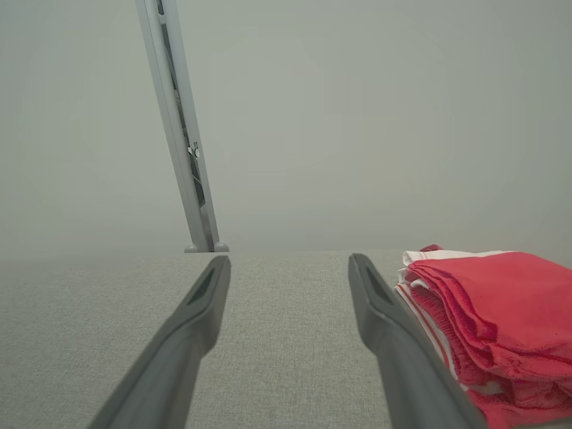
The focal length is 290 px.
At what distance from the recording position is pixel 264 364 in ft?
0.79

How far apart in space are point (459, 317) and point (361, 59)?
0.55 meters

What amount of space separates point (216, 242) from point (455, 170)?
0.60m

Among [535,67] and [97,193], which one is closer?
[535,67]

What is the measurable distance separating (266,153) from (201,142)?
15.4cm

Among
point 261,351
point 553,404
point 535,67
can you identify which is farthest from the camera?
point 535,67

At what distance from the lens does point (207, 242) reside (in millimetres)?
793

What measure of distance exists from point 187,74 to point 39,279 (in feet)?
1.57

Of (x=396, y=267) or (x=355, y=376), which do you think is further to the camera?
(x=396, y=267)

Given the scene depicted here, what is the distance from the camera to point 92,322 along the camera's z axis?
0.31 m

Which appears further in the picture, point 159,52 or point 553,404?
point 159,52

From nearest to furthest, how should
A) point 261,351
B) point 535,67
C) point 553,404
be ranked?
point 553,404 < point 261,351 < point 535,67

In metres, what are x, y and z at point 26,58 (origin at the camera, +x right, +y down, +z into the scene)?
(-0.567, -0.341, 0.639)

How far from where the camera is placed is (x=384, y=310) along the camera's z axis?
8.2 centimetres

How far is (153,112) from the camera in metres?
0.67

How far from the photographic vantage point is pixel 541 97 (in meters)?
0.58

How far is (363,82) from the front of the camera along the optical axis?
0.61 meters

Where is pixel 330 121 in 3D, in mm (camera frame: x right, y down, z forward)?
(95, -200, 646)

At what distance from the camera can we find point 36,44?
62.8 cm

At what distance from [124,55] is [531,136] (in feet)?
2.85

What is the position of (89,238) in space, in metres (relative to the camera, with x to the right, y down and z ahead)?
(-0.541, 0.066, 0.795)

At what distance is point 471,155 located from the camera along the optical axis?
0.64m

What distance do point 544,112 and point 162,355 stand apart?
0.80 meters
